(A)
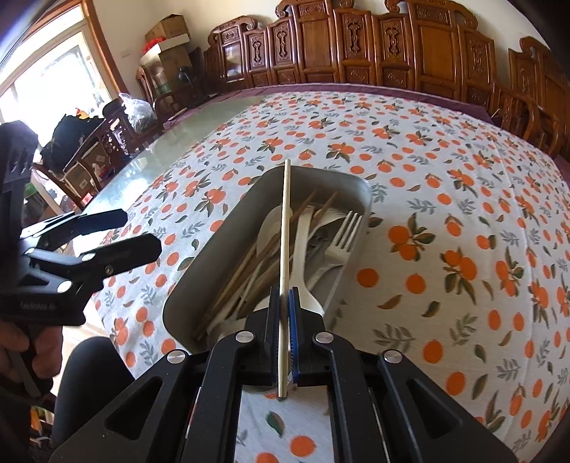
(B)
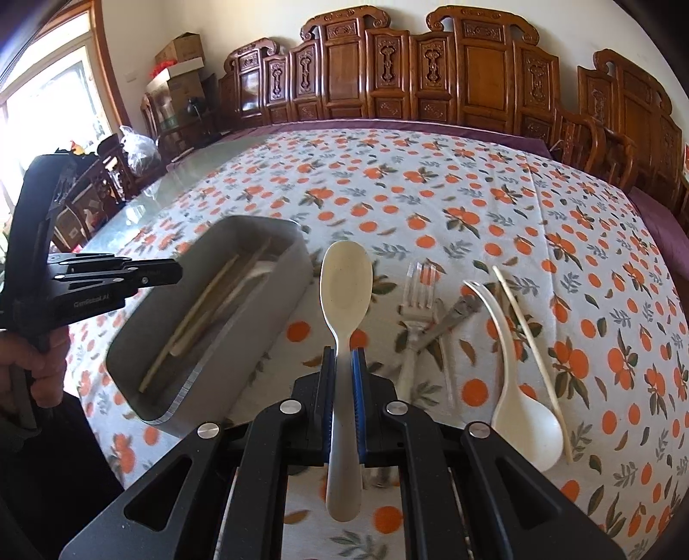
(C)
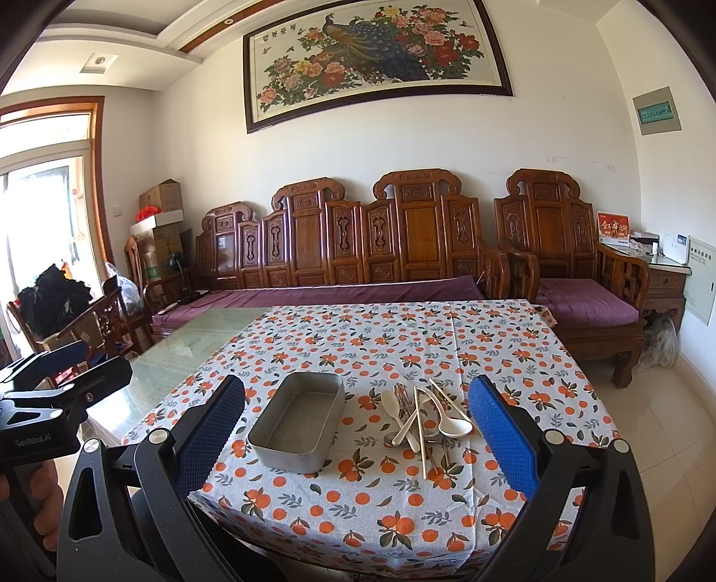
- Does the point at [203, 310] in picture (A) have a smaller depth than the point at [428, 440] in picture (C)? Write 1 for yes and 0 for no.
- 1
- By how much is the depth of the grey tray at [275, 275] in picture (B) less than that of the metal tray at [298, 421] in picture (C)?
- 285 millimetres
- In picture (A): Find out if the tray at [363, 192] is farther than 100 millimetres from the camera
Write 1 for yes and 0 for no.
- 1
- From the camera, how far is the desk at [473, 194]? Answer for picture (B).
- roughly 328 millimetres
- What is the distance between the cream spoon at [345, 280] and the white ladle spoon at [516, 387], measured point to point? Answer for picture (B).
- roughly 142 millimetres
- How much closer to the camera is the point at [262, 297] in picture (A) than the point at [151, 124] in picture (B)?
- 1088 millimetres
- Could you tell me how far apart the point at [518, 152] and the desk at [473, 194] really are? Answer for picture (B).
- roughly 292 millimetres
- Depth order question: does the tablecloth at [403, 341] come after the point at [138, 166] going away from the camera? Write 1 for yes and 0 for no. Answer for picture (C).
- 0
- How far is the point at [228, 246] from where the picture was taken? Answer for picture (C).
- roughly 1928 millimetres
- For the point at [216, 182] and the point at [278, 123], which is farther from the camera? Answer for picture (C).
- the point at [216, 182]
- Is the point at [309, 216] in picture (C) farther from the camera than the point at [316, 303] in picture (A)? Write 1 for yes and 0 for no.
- 1
